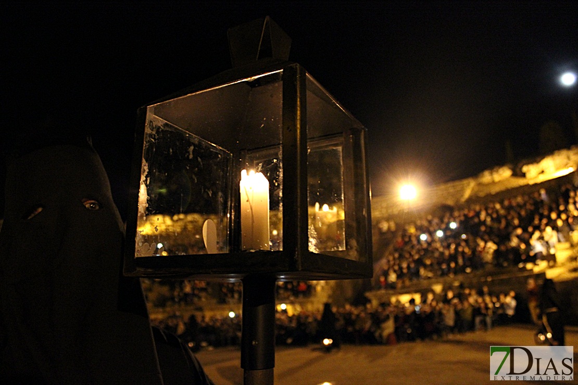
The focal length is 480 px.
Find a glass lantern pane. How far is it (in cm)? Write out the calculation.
Position in the image: (332, 176)
Edges: (308, 74), (339, 256)
Size in the image = sqrt((339 - 308)**2 + (256 - 74)**2) = 185 px
Real size ~ 26.1 cm
Depth = focal length * real size / size in the image = 480 * 26.1 / 185 = 67.7 cm
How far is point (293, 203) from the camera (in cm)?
50.6
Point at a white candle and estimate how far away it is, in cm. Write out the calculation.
Position in the image: (254, 210)
Edges: (253, 170), (255, 249)
Size in the image = sqrt((255 - 253)**2 + (249 - 170)**2) = 79 px
Real size ~ 9.5 cm
Depth = focal length * real size / size in the image = 480 * 9.5 / 79 = 57.7 cm
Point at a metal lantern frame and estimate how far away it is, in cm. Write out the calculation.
Position in the image: (290, 195)
Edges: (129, 275), (362, 126)
Size in the image = sqrt((362 - 129)**2 + (275 - 126)**2) = 277 px
Real size ~ 30.8 cm
Depth = focal length * real size / size in the image = 480 * 30.8 / 277 = 53.4 cm
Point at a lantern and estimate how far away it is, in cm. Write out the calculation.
Position in the image: (249, 174)
Edges: (126, 236), (357, 121)
Size in the image = sqrt((357 - 126)**2 + (236 - 121)**2) = 258 px
Real size ~ 34.4 cm
Depth = focal length * real size / size in the image = 480 * 34.4 / 258 = 64.0 cm
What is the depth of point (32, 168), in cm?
66.5
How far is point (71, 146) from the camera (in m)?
0.702
